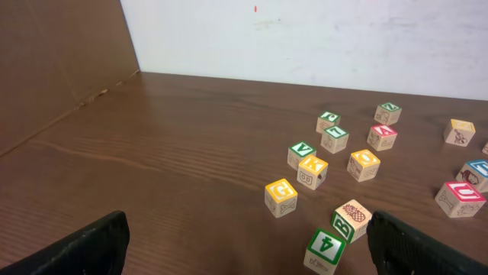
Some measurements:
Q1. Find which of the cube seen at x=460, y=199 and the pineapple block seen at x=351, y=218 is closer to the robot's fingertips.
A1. The pineapple block is nearest.

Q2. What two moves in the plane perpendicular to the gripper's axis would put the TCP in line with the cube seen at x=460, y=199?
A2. The gripper should go 9.7 inches to the right and 4.5 inches down.

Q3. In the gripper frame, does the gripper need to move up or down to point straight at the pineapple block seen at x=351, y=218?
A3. Shift down.

